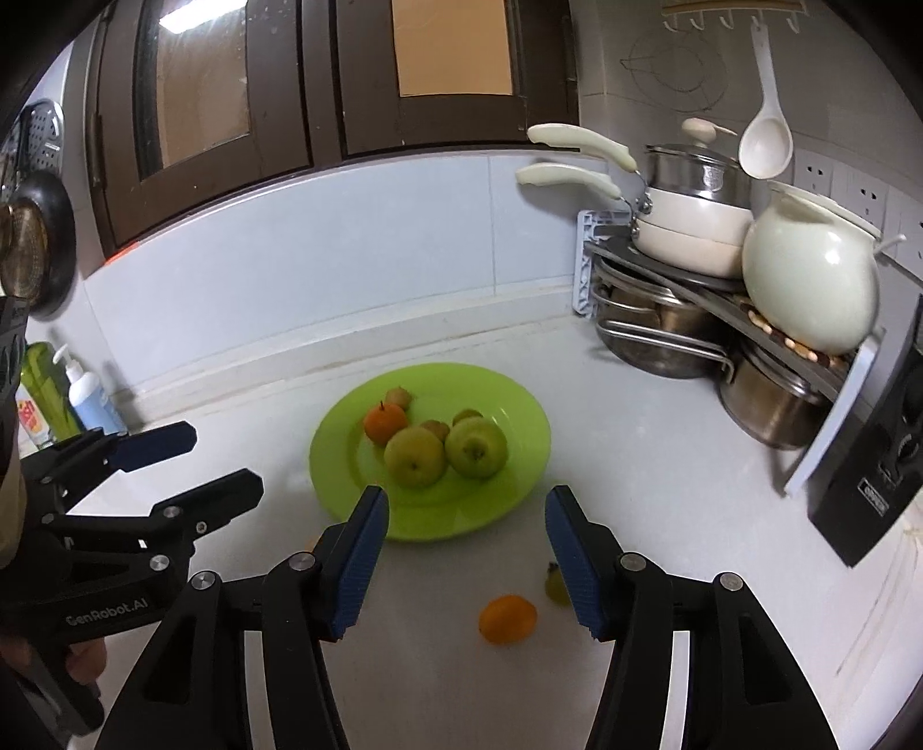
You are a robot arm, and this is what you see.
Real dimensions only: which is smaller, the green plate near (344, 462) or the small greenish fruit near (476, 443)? The small greenish fruit
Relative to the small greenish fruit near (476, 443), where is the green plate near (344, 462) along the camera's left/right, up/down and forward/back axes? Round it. Left by 12 centimetres, down by 2 centimetres, forward by 4 centimetres
